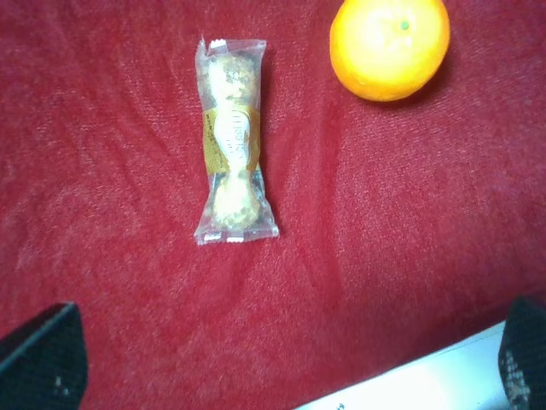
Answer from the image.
how much sideways and how much vertical for the gripper to target the orange located at (390,44)
Options: right by 65 mm and down by 43 mm | right by 65 mm and up by 43 mm | left by 65 mm and up by 43 mm | left by 65 mm and down by 43 mm
right by 65 mm and up by 43 mm
From the wrist camera, does the snack packet located at (232,141) show up left or right of the gripper?
Options: right | left
left
Would moving the gripper 270 mm in its pointing direction leave it still before the snack packet located at (232,141)?
Options: Yes | No
No
I'd like the distance from the camera to the orange located at (390,44).
Options: 313 mm | 490 mm
313 mm
